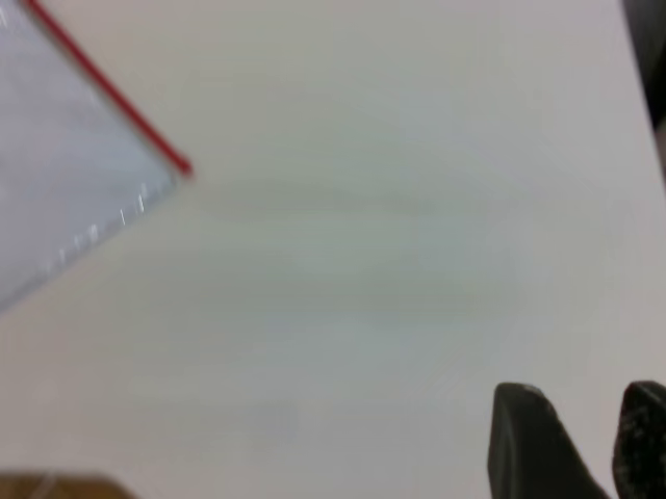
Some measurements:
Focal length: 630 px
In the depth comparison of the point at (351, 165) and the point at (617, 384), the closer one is the point at (617, 384).
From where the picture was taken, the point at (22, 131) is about 575 mm away.
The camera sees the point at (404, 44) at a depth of 615 mm.
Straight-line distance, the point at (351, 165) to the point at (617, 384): 273 mm.
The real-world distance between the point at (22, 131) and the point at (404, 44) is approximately 363 mm.
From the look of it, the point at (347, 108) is 584 mm from the camera.
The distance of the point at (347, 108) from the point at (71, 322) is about 300 mm.
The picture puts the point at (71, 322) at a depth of 498 mm.
